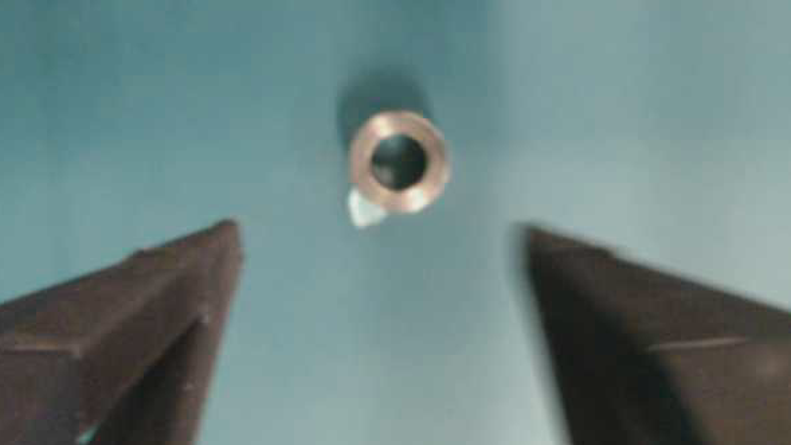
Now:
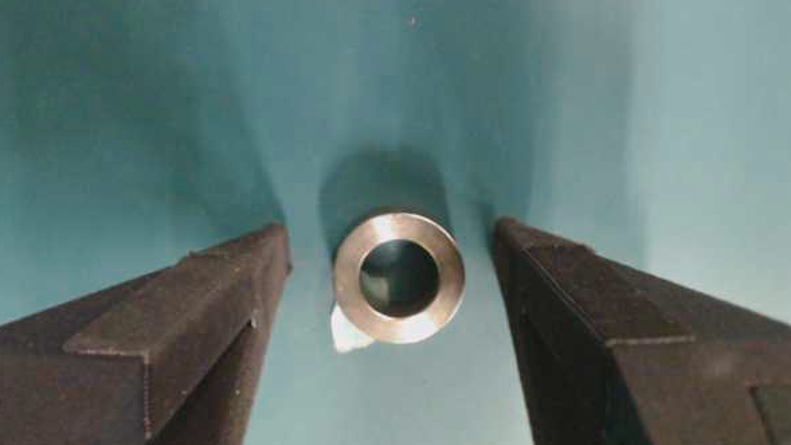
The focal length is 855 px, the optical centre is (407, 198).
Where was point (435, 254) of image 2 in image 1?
[425, 144]
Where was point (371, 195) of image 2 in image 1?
[372, 100]
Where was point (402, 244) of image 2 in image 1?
[399, 136]
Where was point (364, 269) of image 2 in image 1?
[372, 160]
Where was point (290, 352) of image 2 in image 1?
[321, 227]
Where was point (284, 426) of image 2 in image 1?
[319, 285]
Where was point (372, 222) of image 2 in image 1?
[375, 121]
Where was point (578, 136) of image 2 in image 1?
[527, 49]
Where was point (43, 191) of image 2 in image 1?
[130, 115]
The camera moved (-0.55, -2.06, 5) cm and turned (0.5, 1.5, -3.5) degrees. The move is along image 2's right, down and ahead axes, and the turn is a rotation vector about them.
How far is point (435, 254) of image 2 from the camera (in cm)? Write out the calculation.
Same point in image 1: (425, 144)
Lens distortion: small
With the camera's turn undone = (425, 144) rotated by (-0.5, -1.5, 3.5) degrees = (406, 152)
Parallax in y = 152 - 254 = -102 px
Pixels from centre = 152 - 198 = -46 px
Depth = (focal length * move down - pixels from centre * move ahead) / parallax = (855 * (-2.06) - (-46) * 5) / (-102) = (-1761.3 - (-230)) / (-102) = -1531.3 / (-102) = 15.0 cm
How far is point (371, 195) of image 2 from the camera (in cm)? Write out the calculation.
Same point in image 1: (372, 100)
Lens distortion: small
With the camera's turn undone = (372, 100) rotated by (-0.5, -1.5, 3.5) degrees = (355, 105)
Parallax in y = 105 - 195 = -90 px
Pixels from centre = 105 - 198 = -93 px
Depth = (focal length * move down - pixels from centre * move ahead) / parallax = (855 * (-2.06) - (-93) * 5) / (-90) = (-1761.3 - (-465)) / (-90) = -1296.3 / (-90) = 14.4 cm
